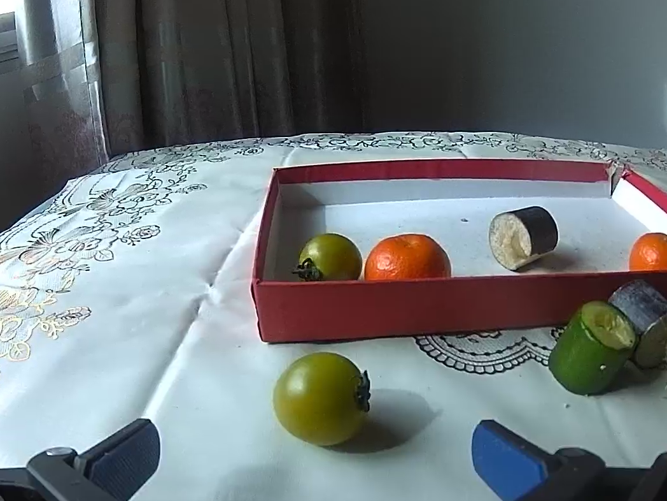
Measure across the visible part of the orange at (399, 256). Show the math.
Real size ≈ 4.1 cm
Opposite edges: (366, 258), (446, 255)
Size in pixels = √((446 − 366)² + (258 − 255)²) = 80 px
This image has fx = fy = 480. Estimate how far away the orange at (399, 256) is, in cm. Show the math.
Distance from the camera = focal length × real size ÷ size in pixels = 480 × 4.1 ÷ 80 = 24.6 cm
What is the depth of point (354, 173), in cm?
36.6
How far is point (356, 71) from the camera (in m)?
1.22
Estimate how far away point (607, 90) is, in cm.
91.5
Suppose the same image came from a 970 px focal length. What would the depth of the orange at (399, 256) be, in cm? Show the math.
Distance from the camera = focal length × real size ÷ size in pixels = 970 × 4.1 ÷ 80 = 49.7 cm
